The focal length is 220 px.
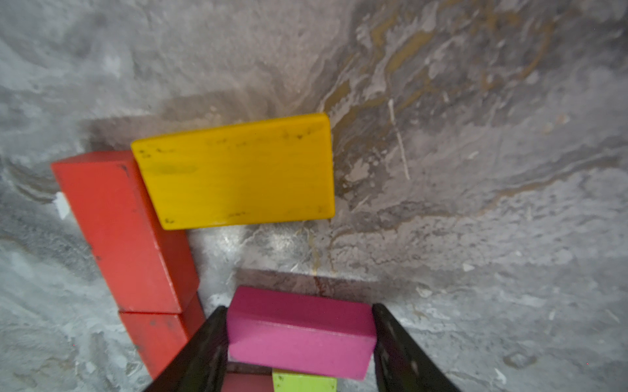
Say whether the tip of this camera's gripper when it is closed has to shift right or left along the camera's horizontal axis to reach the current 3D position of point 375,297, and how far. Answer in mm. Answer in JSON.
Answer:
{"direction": "right", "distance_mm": 32}

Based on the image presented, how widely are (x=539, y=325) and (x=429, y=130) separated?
101mm

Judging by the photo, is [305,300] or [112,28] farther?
[305,300]

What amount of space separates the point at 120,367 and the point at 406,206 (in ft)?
0.61

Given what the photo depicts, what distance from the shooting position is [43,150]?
8.4 cm

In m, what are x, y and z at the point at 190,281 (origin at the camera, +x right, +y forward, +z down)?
(-0.048, 0.095, 0.036)

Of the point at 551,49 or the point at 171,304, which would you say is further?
the point at 171,304

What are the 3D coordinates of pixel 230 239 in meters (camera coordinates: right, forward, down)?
(-0.030, 0.093, 0.018)

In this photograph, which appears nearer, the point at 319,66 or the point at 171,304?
the point at 319,66

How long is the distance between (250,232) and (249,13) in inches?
2.72

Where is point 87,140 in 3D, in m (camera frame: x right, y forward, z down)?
(-0.079, 0.081, -0.018)

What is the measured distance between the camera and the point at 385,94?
2.67 inches

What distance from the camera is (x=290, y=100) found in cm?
7.1

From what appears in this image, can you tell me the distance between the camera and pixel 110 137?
80 mm

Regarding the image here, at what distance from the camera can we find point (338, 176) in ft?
0.26

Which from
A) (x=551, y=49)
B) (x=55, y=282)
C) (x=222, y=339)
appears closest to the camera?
(x=551, y=49)

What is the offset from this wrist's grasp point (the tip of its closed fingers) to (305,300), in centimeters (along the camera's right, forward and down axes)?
(0.1, -0.3, -0.9)

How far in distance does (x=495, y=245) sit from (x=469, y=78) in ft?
0.20

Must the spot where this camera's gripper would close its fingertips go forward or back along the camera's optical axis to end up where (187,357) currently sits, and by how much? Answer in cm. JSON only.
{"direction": "back", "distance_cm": 2.8}

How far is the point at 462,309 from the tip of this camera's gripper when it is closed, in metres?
0.07

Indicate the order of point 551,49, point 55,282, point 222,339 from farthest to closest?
point 55,282
point 222,339
point 551,49

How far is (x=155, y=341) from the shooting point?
99mm

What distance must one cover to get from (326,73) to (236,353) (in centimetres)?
10.7

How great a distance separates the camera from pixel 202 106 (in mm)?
74

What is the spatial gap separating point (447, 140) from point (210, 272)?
0.11m

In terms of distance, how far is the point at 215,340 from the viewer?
0.08 meters

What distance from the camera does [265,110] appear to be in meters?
0.07
